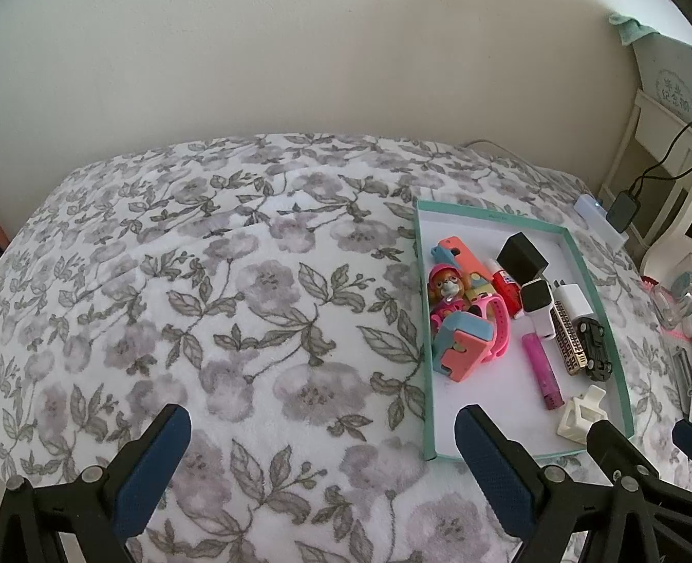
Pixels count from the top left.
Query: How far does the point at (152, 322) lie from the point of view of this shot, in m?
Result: 0.29
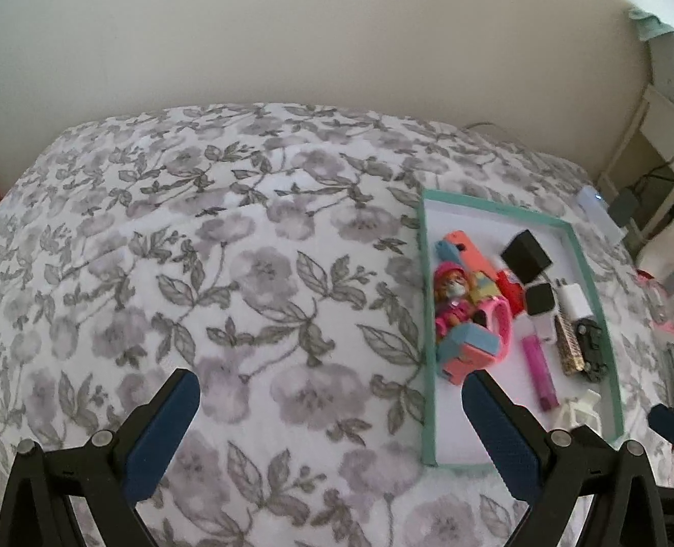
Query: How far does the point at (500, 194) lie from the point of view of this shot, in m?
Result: 0.40
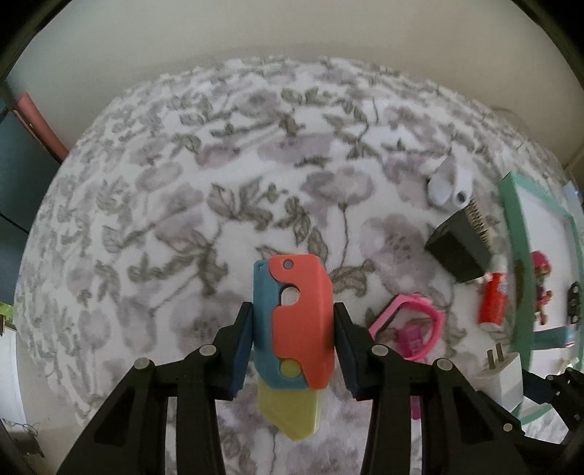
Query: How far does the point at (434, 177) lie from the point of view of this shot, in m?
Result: 0.18
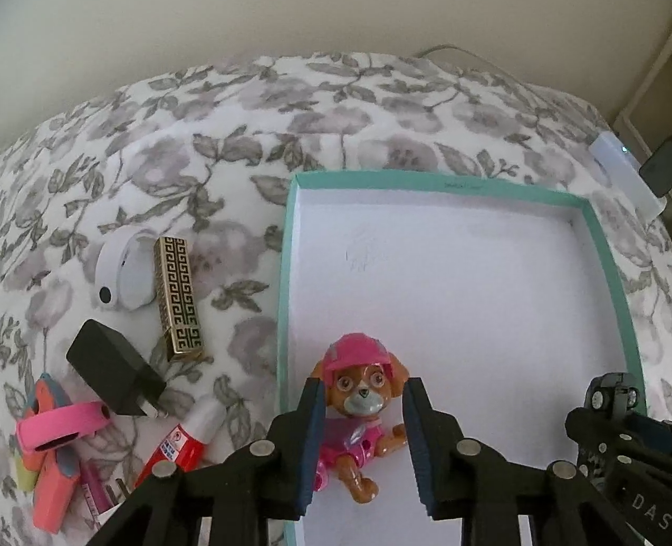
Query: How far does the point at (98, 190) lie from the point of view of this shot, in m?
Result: 0.24
